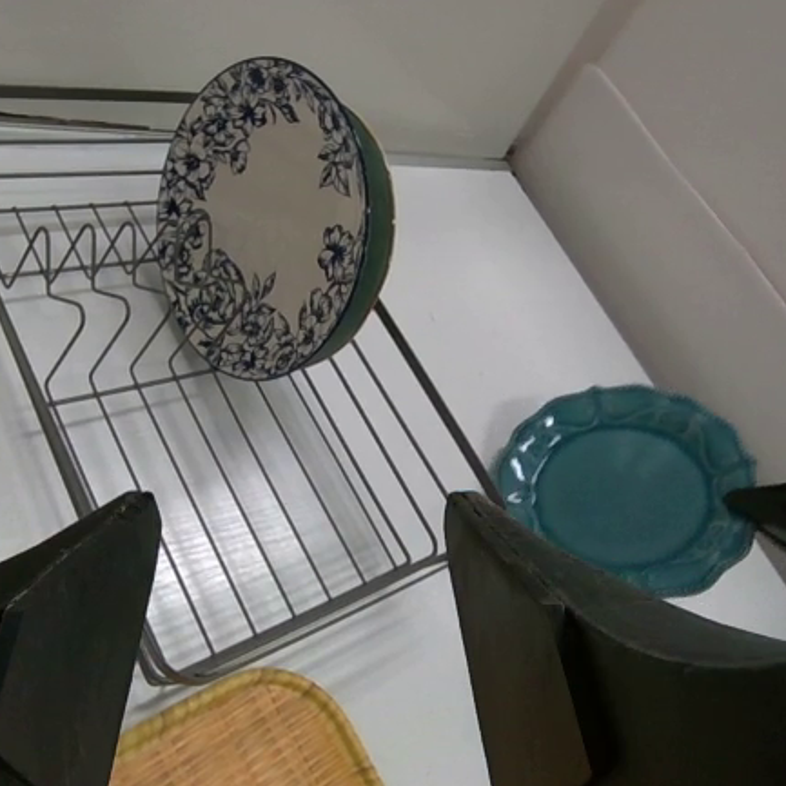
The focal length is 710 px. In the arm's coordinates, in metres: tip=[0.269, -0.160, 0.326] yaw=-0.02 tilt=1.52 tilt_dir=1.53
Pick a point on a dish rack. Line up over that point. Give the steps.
Dish rack: pixel (213, 471)
Spot straight below the gripper: (81, 768)
Offset right in the image ≈ 0.054 m
Offset up in the image ≈ 0.199 m
Image right, in the arm's axes = (cos(yaw), sin(yaw)) = (cos(-0.02), sin(-0.02)) = (1.000, -0.020)
Image up, in the arm's axes = (-sin(yaw), cos(yaw)) = (0.020, 1.000)
Move = offset right * image right + offset up * image up = 0.054 * (1.000, -0.020) + 0.199 * (0.020, 1.000) = (0.058, 0.198) m
New position = tip + move = (0.269, -0.160) + (0.058, 0.198) = (0.327, 0.038) m
Length of the move = sqrt(0.058^2 + 0.198^2) = 0.206 m
Lined up to begin with (within 0.02 m)? 0.206 >= 0.02, so no
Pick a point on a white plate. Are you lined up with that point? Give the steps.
White plate: pixel (264, 215)
Spot straight below the gripper: (81, 768)
Offset right in the image ≈ 0.041 m
Offset up in the image ≈ 0.330 m
Image right, in the arm's axes = (cos(yaw), sin(yaw)) = (cos(-0.02), sin(-0.02)) = (1.000, -0.020)
Image up, in the arm's axes = (-sin(yaw), cos(yaw)) = (0.020, 1.000)
Move = offset right * image right + offset up * image up = 0.041 * (1.000, -0.020) + 0.330 * (0.020, 1.000) = (0.048, 0.329) m
New position = tip + move = (0.269, -0.160) + (0.048, 0.329) = (0.317, 0.169) m
Length of the move = sqrt(0.048^2 + 0.329^2) = 0.332 m
Lined up (within 0.02 m)? 0.332 >= 0.02, so no
